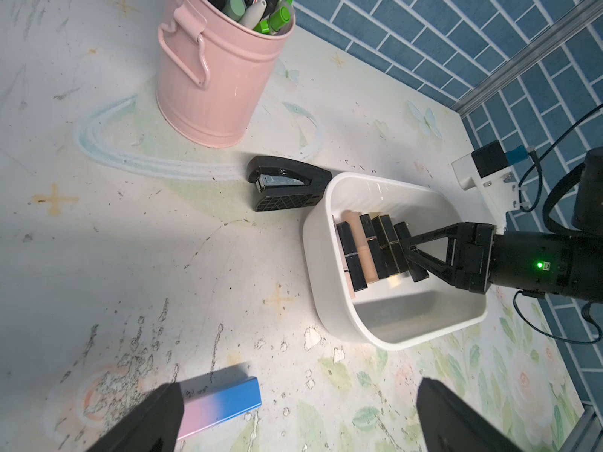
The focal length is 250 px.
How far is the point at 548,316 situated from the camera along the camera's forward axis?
1.889ft

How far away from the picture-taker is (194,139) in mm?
254

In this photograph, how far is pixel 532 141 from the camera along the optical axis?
62.9 centimetres

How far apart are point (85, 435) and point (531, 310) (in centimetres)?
73.6

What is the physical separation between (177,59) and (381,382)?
336mm

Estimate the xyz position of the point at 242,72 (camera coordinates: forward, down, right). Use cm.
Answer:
(20.0, -10.9, -4.6)

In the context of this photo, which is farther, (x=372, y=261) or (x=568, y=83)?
(x=568, y=83)

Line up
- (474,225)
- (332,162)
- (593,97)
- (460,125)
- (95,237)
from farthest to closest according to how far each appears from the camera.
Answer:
(460,125) → (593,97) → (332,162) → (474,225) → (95,237)

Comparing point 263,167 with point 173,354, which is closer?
point 173,354

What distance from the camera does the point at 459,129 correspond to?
2.279 feet

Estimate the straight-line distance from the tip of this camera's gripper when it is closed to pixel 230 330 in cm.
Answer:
13.3

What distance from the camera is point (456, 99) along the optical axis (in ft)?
2.380

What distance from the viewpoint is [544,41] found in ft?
1.974

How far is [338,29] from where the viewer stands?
50.1 centimetres

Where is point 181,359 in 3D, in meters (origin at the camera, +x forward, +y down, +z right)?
(0.183, 0.094, -0.090)

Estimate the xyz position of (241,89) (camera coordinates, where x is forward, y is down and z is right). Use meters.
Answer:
(0.215, -0.104, -0.050)

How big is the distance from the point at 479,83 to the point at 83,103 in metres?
0.844

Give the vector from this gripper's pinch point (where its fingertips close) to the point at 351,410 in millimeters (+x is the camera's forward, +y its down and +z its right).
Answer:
(145, 112, 49)

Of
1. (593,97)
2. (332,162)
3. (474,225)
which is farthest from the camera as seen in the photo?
(593,97)

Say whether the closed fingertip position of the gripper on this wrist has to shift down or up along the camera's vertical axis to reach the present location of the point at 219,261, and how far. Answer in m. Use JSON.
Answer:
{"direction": "up", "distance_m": 0.026}

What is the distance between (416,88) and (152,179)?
2.223ft

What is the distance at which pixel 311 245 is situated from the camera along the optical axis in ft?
0.827

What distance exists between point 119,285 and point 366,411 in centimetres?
24.7

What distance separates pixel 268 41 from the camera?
186 mm

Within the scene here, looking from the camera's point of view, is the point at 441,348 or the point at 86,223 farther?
the point at 441,348

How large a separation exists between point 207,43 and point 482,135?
785 mm

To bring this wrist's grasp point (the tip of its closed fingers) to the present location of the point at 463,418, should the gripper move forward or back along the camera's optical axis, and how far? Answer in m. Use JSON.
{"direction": "back", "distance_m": 0.025}
